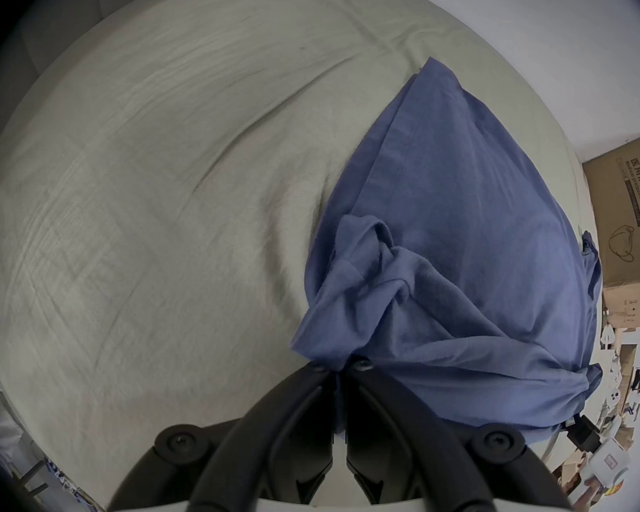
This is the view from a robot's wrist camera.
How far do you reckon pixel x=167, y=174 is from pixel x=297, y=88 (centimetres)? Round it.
10 cm
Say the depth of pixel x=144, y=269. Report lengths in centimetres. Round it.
10 cm
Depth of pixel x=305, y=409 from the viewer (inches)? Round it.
3 in
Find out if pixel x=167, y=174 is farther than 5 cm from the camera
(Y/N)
Y
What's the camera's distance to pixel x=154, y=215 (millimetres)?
100 mm
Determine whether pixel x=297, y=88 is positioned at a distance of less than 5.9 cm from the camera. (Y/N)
N
